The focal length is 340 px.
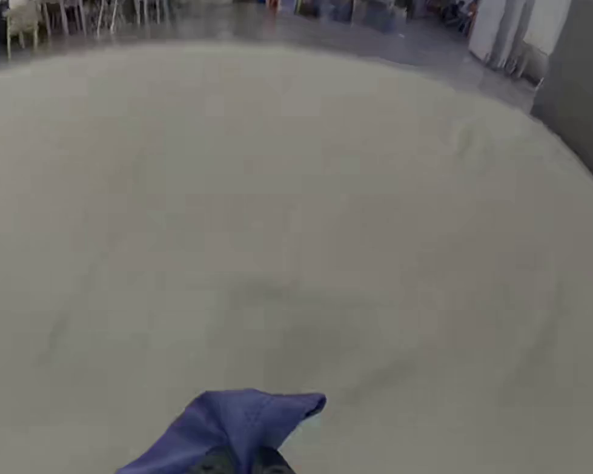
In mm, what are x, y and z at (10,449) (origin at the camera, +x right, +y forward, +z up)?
(-197, 148, -139)

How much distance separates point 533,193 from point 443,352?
0.42 meters

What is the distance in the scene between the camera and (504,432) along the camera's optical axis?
8.64 inches

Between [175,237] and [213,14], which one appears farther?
[213,14]

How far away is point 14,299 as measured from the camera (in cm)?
23.3

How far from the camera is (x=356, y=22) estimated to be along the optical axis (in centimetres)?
522.5

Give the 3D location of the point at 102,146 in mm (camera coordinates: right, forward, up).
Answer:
(-260, 422, 137)

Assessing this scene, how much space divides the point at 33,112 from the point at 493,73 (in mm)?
6221

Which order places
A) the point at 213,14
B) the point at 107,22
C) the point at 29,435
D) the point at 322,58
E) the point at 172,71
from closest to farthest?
the point at 29,435, the point at 172,71, the point at 322,58, the point at 107,22, the point at 213,14

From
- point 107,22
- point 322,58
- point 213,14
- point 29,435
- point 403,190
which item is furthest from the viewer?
point 213,14

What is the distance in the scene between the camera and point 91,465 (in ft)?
0.52

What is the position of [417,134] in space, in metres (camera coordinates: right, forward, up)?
(0.210, 0.570, 0.183)

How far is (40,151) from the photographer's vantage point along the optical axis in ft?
1.35

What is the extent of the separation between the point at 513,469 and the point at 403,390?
0.12 m

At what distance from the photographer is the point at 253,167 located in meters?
0.41

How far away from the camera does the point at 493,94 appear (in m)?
3.54

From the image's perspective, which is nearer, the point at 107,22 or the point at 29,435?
the point at 29,435

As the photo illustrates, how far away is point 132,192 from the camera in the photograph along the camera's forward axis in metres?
0.35

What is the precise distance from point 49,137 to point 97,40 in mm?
4217

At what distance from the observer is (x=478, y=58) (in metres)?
5.42

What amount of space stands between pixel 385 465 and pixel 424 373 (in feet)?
0.27

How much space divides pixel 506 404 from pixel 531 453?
5.0 centimetres
